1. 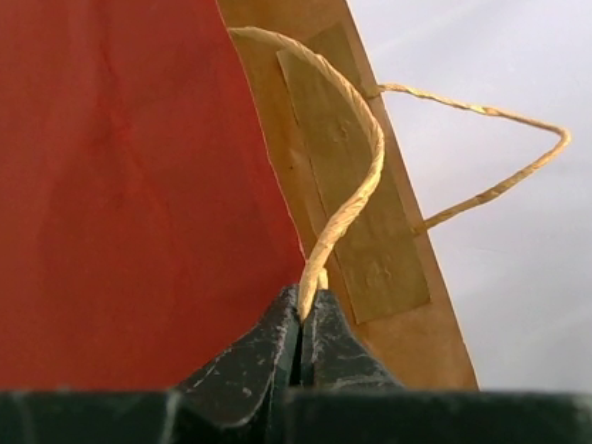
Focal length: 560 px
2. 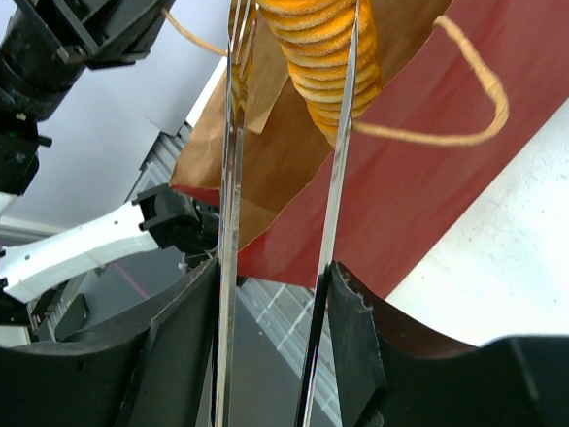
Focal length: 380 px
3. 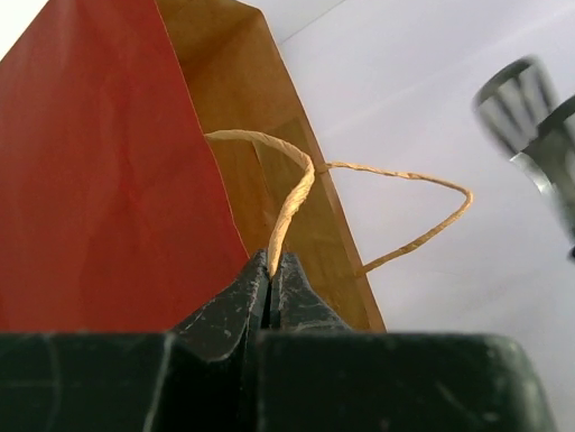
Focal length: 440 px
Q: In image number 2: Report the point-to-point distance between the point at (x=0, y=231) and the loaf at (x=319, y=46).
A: 0.765 m
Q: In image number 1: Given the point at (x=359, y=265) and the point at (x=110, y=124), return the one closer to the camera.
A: The point at (x=110, y=124)
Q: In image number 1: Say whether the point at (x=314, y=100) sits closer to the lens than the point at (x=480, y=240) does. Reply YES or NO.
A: YES
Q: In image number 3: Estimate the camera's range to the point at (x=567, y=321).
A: 0.712 m
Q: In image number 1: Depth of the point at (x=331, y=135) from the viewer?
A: 0.297 m
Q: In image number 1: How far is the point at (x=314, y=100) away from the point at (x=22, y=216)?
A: 0.154 m
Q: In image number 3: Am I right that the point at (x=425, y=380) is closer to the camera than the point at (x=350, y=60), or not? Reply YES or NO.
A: YES
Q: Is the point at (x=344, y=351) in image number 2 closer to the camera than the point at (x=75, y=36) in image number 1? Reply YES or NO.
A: YES
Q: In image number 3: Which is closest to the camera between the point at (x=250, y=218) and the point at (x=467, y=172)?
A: The point at (x=250, y=218)
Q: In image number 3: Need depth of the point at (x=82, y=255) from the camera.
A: 0.232 m
